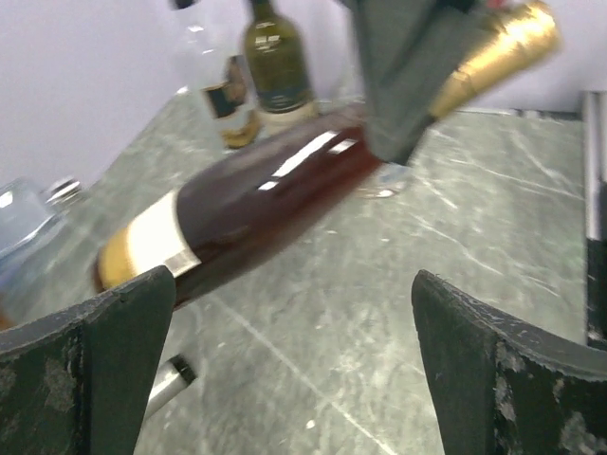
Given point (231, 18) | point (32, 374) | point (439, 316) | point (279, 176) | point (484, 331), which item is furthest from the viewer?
point (231, 18)

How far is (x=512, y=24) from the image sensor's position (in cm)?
18.1

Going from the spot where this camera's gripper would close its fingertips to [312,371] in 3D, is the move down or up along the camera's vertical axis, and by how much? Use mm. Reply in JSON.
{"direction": "down", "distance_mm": 126}

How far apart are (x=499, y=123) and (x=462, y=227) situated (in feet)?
0.668

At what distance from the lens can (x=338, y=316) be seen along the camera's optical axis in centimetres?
44.1

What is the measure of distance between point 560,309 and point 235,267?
33.1cm

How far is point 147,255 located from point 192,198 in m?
0.048

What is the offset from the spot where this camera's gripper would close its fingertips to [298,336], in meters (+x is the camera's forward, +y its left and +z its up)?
(0.286, 0.001, -0.098)

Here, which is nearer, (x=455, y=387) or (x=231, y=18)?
(x=455, y=387)

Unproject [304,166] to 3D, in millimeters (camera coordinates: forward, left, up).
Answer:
(231, -1, 34)

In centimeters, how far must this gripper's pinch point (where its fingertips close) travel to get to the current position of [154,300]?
4.8

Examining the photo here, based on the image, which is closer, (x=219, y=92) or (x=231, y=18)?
(x=219, y=92)

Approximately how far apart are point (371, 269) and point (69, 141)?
507 mm

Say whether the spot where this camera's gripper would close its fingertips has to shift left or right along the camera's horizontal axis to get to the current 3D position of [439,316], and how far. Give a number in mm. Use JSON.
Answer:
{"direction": "right", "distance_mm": 45}

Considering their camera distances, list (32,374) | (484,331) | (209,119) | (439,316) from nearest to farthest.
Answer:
(32,374)
(484,331)
(439,316)
(209,119)

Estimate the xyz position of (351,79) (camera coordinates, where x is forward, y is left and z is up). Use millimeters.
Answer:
(701, -82, 254)

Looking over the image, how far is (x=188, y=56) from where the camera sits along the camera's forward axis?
0.494m

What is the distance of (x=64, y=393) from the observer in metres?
0.079

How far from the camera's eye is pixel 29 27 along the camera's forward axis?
0.561 meters

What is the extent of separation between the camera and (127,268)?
268mm

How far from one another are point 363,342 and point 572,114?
0.462m

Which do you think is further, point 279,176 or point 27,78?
point 27,78

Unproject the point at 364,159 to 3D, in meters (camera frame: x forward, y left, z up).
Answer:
(0.227, -0.034, 0.038)

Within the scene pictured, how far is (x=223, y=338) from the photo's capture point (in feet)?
1.484

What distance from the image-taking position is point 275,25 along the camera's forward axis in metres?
0.443

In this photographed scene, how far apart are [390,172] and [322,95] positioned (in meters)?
0.309

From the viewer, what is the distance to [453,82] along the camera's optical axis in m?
0.195
